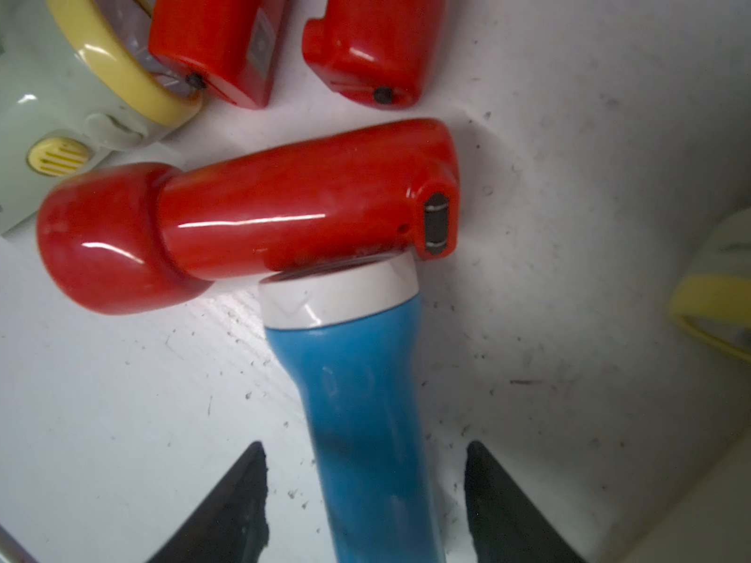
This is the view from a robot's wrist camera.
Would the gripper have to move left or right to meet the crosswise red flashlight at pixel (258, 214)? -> Left, judging by the image.
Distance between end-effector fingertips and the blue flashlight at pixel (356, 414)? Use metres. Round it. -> That's about 0.02 metres.
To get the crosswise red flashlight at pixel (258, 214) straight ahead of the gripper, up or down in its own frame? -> It's up.
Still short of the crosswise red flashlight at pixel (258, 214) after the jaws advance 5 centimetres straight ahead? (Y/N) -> N
